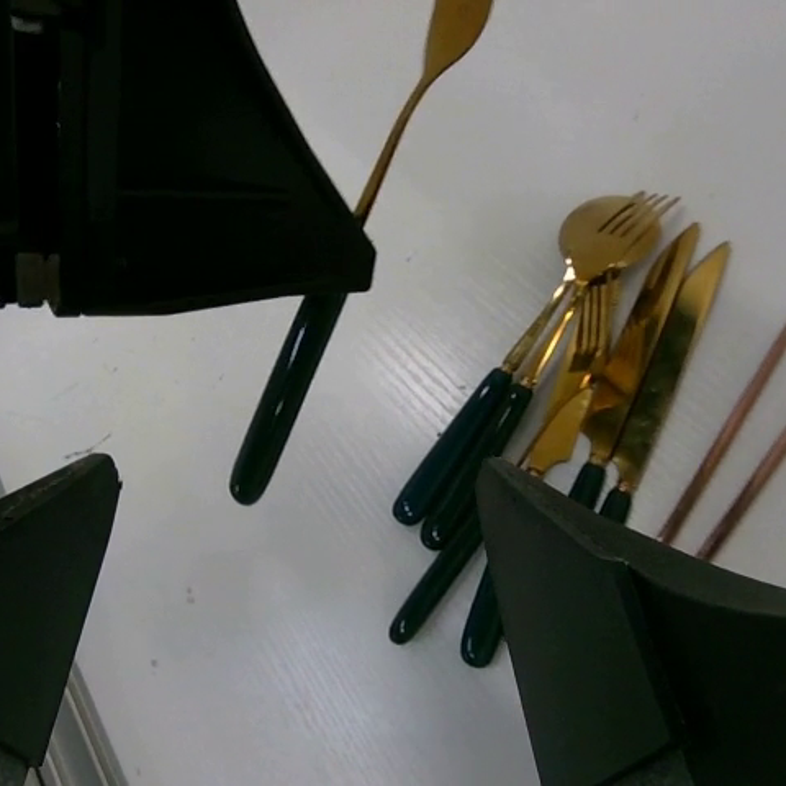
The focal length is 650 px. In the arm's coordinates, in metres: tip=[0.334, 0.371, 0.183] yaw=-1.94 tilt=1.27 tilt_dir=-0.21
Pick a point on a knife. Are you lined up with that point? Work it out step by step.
Knife: at (619, 380)
Where the gripper would land if lowered vertically: (464, 546)
Error right in the image: about 0.071 m
Error up in the image: about 0.066 m
Image right, in the arm's axes = (cos(yaw), sin(yaw)) = (cos(-1.94), sin(-1.94)) = (-0.361, -0.933)
Image up, in the arm's axes = (-sin(yaw), cos(yaw)) = (0.933, -0.361)
Move = error right * image right + error up * image up = 0.071 * (-0.361, -0.933) + 0.066 * (0.933, -0.361) = (0.036, -0.090) m
Goal = tip + move = (0.334, 0.371) + (0.036, -0.090) = (0.370, 0.281) m
Length of the move = sqrt(0.036^2 + (-0.090)^2) = 0.097 m
Lined up (within 0.02 m)? 0.097 >= 0.02, so no
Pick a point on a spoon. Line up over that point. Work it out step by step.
Spoon: at (289, 397)
Where the gripper would land if lowered vertically: (464, 546)
Error right in the image: about -0.016 m
Error up in the image: about 0.029 m
Image right, in the arm's axes = (cos(yaw), sin(yaw)) = (cos(-1.94), sin(-1.94)) = (-0.361, -0.933)
Image up, in the arm's axes = (-sin(yaw), cos(yaw)) = (0.933, -0.361)
Move = error right * image right + error up * image up = -0.016 * (-0.361, -0.933) + 0.029 * (0.933, -0.361) = (0.033, 0.004) m
Goal = tip + move = (0.334, 0.371) + (0.033, 0.004) = (0.367, 0.375) m
Length of the move = sqrt(0.033^2 + 0.004^2) = 0.033 m
Lined up before the move (within 0.02 m)? 0.033 >= 0.02, so no
